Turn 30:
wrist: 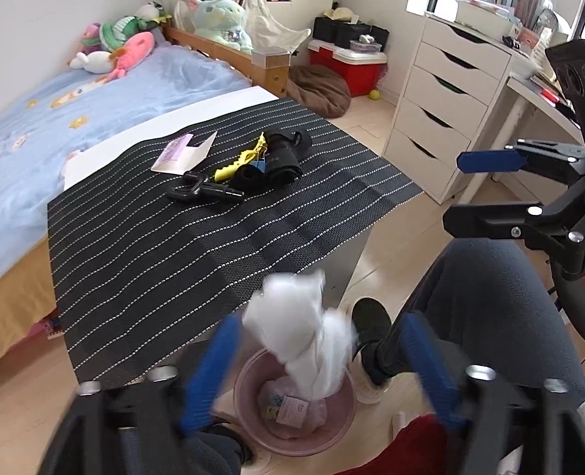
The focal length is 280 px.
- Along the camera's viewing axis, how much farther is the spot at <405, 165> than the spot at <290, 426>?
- 586 mm
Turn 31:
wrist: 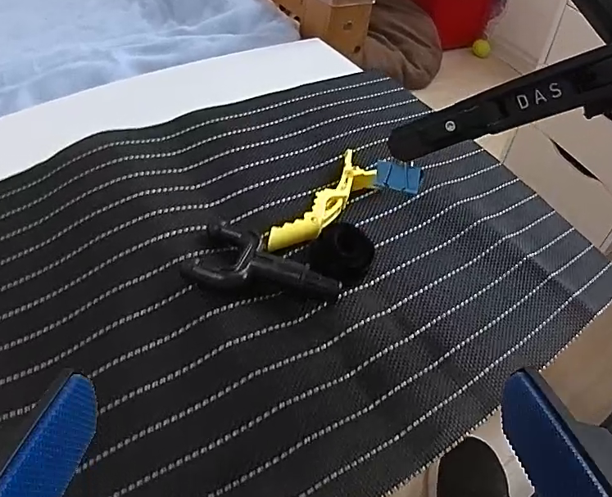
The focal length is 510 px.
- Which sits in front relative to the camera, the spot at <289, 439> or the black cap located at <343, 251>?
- The spot at <289, 439>
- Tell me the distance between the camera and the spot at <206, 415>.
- 218 mm
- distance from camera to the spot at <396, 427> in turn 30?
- 530 mm
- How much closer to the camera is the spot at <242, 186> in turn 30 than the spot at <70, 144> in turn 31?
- 47 mm
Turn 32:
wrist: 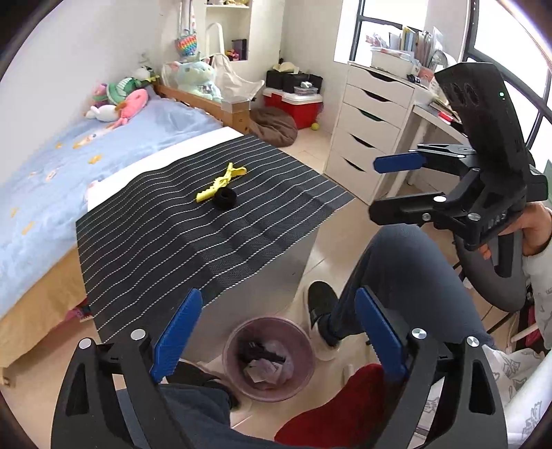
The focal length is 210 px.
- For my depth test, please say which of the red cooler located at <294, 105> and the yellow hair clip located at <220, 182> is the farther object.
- The red cooler
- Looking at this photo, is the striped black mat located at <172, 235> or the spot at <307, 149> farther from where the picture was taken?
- The spot at <307, 149>
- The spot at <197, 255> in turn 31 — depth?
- 278 mm
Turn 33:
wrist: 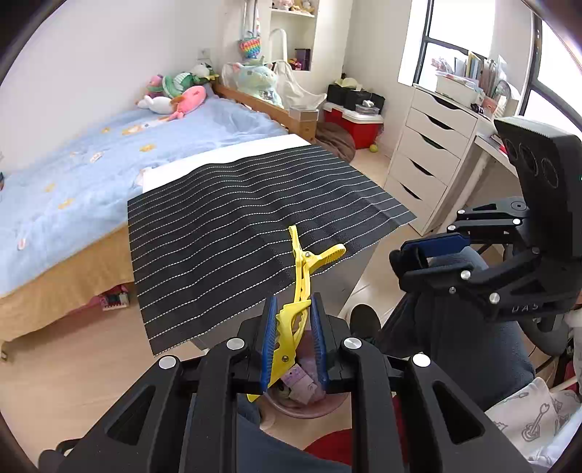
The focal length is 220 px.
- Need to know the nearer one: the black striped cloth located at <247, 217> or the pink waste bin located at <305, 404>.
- The black striped cloth
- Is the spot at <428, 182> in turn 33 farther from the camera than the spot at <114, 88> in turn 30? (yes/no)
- Yes
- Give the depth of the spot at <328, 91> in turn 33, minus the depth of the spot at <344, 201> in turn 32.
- 1130 mm
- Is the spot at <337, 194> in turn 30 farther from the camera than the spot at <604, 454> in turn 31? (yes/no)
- Yes
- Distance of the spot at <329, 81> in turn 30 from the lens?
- 1368 mm
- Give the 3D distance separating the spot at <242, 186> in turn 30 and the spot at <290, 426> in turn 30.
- 512 mm
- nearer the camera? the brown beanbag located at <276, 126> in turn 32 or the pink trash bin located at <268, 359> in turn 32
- The pink trash bin
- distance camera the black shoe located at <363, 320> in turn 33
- 680 mm
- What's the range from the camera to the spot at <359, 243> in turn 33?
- 294 mm
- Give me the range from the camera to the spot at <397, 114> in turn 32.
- 693 mm
